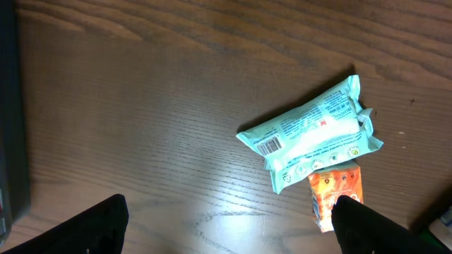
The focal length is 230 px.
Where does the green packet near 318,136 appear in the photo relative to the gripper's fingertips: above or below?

above

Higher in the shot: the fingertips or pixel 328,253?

the fingertips

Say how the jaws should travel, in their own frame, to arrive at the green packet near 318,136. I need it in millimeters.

right by 91mm, down by 37mm, forward by 131mm

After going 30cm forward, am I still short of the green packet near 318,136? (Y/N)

N

